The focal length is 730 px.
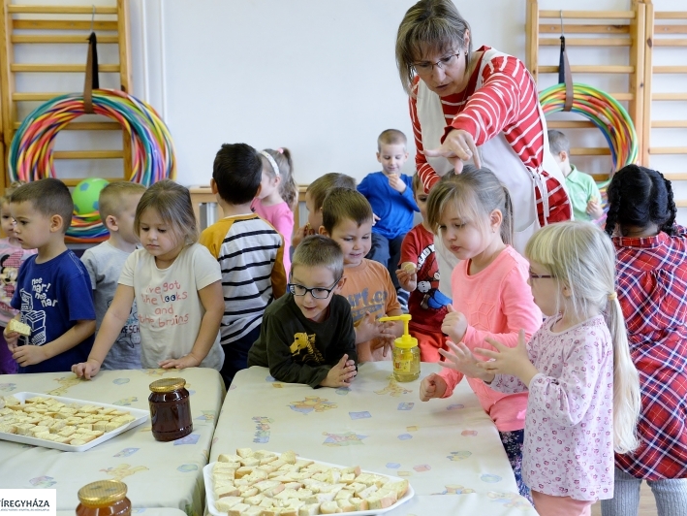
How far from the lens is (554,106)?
182 inches

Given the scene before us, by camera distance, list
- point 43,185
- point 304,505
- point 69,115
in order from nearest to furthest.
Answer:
point 304,505, point 43,185, point 69,115

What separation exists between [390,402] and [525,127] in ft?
2.71

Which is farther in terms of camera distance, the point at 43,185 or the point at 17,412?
the point at 43,185

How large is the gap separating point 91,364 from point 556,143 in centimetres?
306

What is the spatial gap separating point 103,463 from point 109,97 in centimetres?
342

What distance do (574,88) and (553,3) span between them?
640 millimetres

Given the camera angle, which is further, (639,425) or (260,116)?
(260,116)

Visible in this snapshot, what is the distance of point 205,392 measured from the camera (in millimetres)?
1855

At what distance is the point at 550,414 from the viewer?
4.55 ft

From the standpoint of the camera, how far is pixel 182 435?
1.53m

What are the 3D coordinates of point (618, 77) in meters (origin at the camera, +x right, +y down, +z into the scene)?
(1.84, -1.21, 4.91)

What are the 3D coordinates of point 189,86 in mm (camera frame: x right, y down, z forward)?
(-998, -1108, 4766)

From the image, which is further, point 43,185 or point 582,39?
point 582,39

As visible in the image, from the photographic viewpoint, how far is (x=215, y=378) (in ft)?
6.48

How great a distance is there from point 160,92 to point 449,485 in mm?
4001

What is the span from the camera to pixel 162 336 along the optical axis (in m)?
2.29

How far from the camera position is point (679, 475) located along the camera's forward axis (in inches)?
81.0

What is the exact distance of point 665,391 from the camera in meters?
2.08

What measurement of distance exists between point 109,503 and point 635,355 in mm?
1618

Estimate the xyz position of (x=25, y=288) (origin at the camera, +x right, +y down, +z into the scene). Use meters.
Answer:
(-1.02, 0.10, 2.35)

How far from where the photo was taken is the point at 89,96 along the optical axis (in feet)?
14.5

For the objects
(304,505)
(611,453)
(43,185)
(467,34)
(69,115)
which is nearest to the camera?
(304,505)
